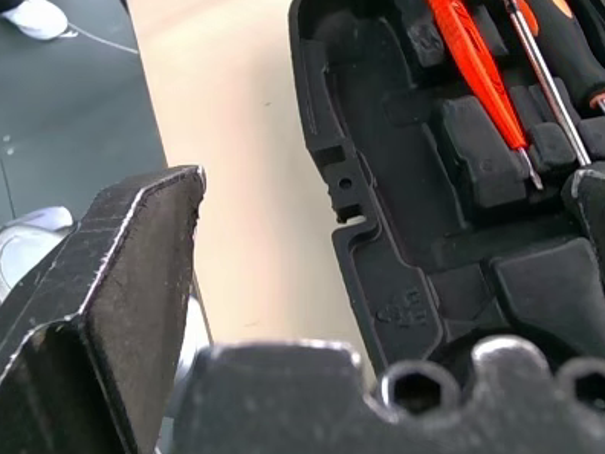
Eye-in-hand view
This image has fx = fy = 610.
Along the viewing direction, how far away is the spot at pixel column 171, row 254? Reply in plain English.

Its depth is about 8.7 centimeters.

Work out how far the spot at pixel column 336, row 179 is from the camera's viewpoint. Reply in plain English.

Somewhere near 21.7 centimeters.

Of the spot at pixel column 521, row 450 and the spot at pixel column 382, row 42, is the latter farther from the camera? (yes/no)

Yes

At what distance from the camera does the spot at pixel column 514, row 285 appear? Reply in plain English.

19.4 centimeters or so.

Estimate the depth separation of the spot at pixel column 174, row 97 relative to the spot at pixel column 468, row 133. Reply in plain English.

About 6.6 centimeters.

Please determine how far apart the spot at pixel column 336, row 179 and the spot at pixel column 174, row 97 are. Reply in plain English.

Just about 11.3 centimeters.

